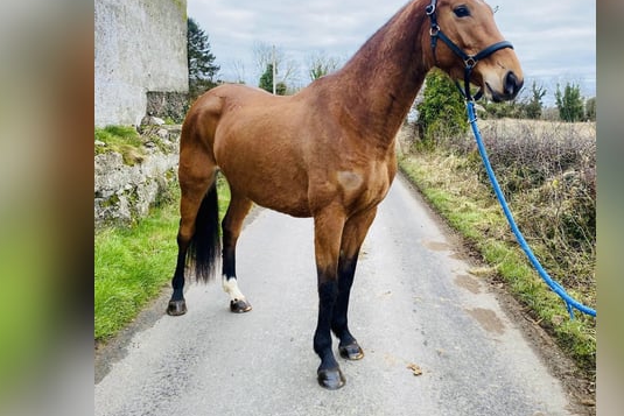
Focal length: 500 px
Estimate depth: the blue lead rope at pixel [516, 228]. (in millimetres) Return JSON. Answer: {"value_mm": 2264}
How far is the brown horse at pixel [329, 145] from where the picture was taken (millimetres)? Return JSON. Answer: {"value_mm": 2900}
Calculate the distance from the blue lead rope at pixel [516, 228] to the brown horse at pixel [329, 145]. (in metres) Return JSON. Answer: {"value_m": 1.156}
